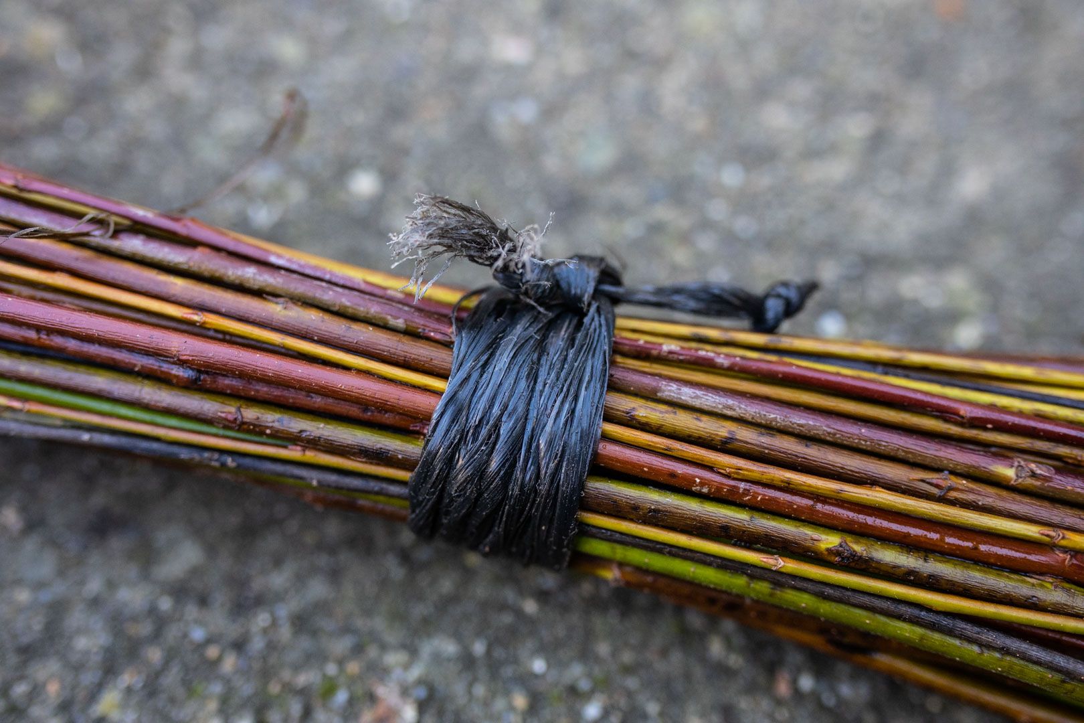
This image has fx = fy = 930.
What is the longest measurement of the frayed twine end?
About 25 millimetres
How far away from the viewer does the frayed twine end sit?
About 157 millimetres
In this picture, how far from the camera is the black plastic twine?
About 162 millimetres
